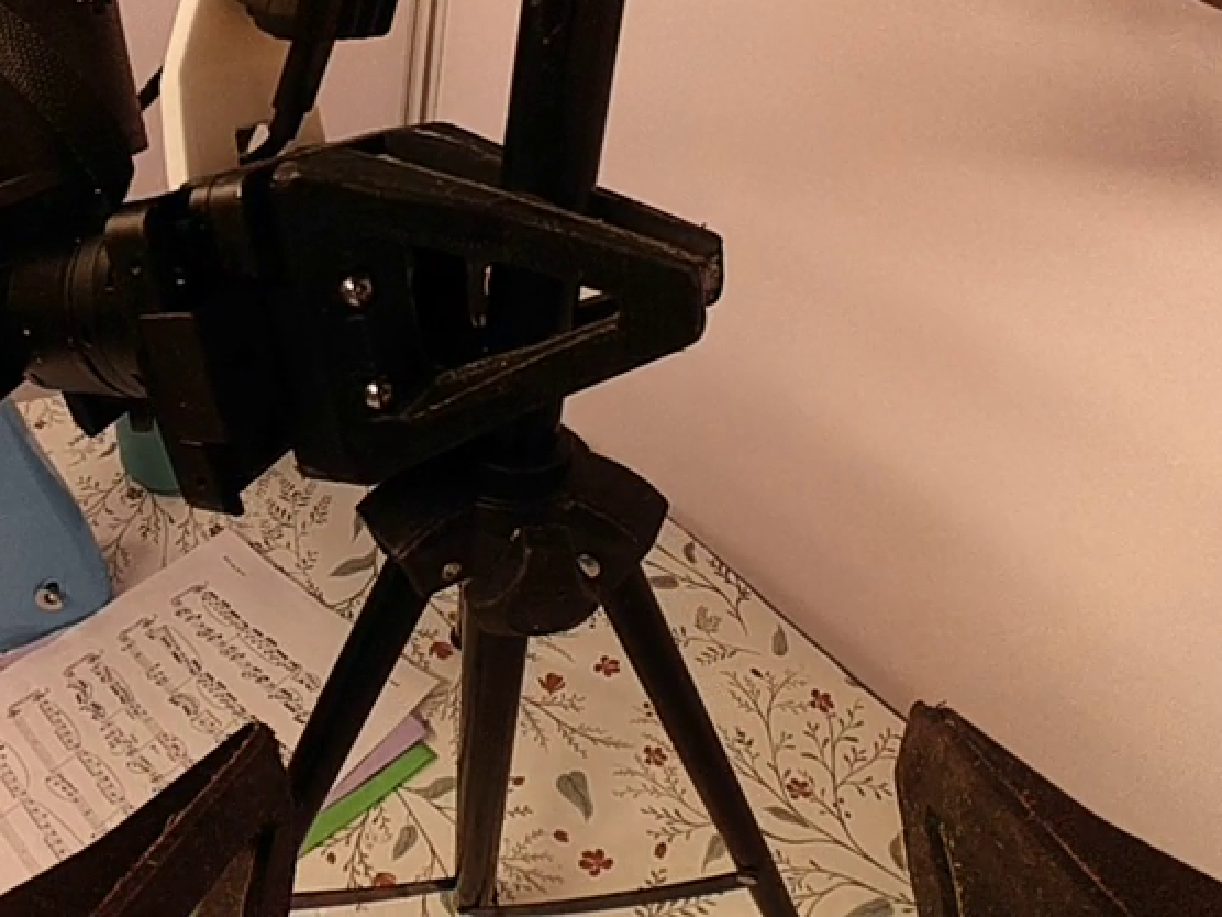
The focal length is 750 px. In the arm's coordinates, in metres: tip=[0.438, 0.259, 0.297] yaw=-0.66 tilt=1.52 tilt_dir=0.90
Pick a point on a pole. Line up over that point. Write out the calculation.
Pole: at (543, 60)
Where the gripper would land: below the picture
Error right in the picture ≈ -0.020 m
Error up in the picture ≈ 0.077 m
Picture right, in the arm's axes = (cos(yaw), sin(yaw)) = (cos(-0.66), sin(-0.66)) = (0.790, -0.613)
Picture up, in the arm's axes = (-sin(yaw), cos(yaw)) = (0.613, 0.790)
Move = error right × picture right + error up × picture up = -0.020 × (0.790, -0.613) + 0.077 × (0.613, 0.790) = (0.031, 0.073) m
New position = tip + move = (0.438, 0.259) + (0.031, 0.073) = (0.469, 0.332) m
Length of the move = √(0.031² + 0.073²) = 0.079 m
Lined up to begin with (within 0.02 m)? 0.079 ≥ 0.02, so no
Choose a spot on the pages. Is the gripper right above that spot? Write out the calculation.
Pages: at (126, 722)
Where the gripper would land: below the picture
Error right in the picture ≈ -0.232 m
Error up in the picture ≈ 0.160 m
Picture right, in the arm's axes = (cos(yaw), sin(yaw)) = (cos(-0.66), sin(-0.66)) = (0.790, -0.613)
Picture up, in the arm's axes = (-sin(yaw), cos(yaw)) = (0.613, 0.790)
Move = error right × picture right + error up × picture up = -0.232 × (0.790, -0.613) + 0.160 × (0.613, 0.790) = (-0.085, 0.269) m
New position = tip + move = (0.438, 0.259) + (-0.085, 0.269) = (0.353, 0.528) m
Length of the move = √((-0.085)² + 0.269²) = 0.282 m
Lined up (within 0.02 m)? 0.282 ≥ 0.02, so no
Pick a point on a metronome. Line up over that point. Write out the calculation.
Metronome: at (14, 524)
Where the gripper would land: below the picture
Error right in the picture ≈ -0.320 m
Error up in the picture ≈ 0.217 m
Picture right, in the arm's axes = (cos(yaw), sin(yaw)) = (cos(-0.66), sin(-0.66)) = (0.790, -0.613)
Picture up, in the arm's axes = (-sin(yaw), cos(yaw)) = (0.613, 0.790)
Move = error right × picture right + error up × picture up = -0.320 × (0.790, -0.613) + 0.217 × (0.613, 0.790) = (-0.120, 0.368) m
New position = tip + move = (0.438, 0.259) + (-0.120, 0.368) = (0.318, 0.627) m
Length of the move = √((-0.120)² + 0.368²) = 0.387 m
Lined up to begin with (within 0.02 m)? 0.387 ≥ 0.02, so no
